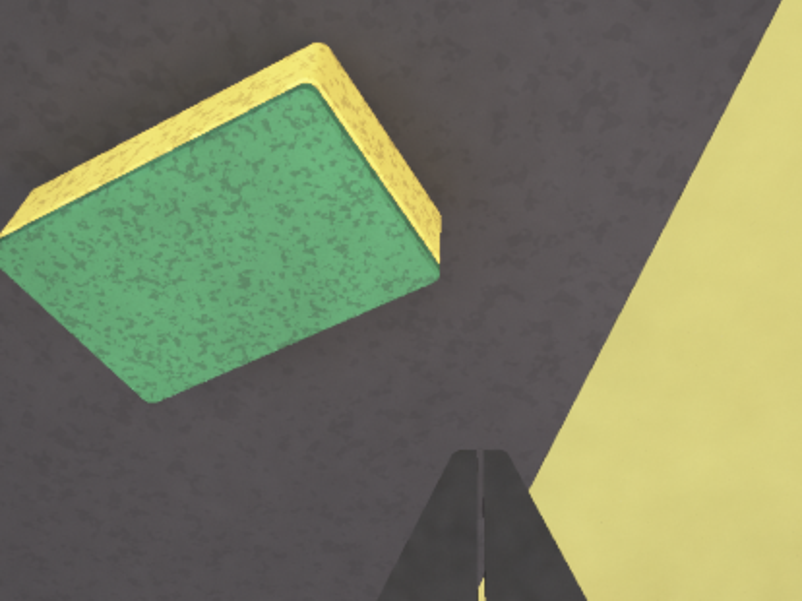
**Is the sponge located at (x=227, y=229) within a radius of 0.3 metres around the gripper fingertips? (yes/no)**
Yes.

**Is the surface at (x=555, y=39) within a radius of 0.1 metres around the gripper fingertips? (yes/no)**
No.

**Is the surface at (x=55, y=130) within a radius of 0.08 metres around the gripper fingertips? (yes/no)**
No.

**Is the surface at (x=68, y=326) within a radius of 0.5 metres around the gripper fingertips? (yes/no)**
Yes.

